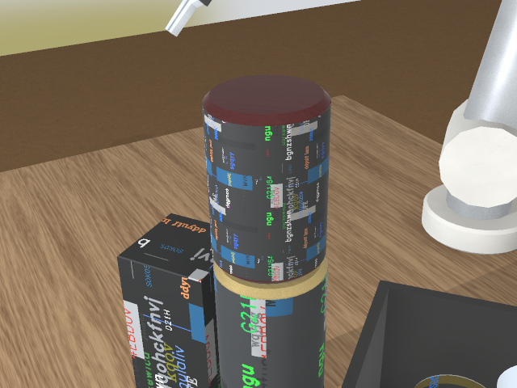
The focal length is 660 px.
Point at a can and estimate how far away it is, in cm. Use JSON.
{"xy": [267, 175], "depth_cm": 36.2}
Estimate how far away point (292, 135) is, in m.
0.353
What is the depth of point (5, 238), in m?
0.872
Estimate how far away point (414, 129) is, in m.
3.208
